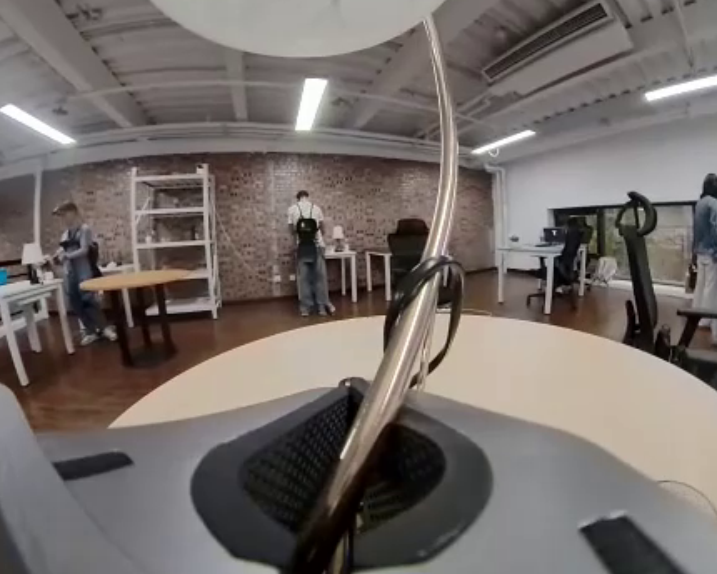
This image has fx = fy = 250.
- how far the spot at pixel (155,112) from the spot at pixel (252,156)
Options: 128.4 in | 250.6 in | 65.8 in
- 65.8 in
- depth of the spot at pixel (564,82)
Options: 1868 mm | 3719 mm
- 1868 mm
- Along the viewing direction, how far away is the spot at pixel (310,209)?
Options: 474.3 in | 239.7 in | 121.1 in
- 121.1 in
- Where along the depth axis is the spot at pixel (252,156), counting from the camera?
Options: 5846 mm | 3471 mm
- 3471 mm
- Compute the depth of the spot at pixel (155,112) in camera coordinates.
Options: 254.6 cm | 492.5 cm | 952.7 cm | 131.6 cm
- 254.6 cm
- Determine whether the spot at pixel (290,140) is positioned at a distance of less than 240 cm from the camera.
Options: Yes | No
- No
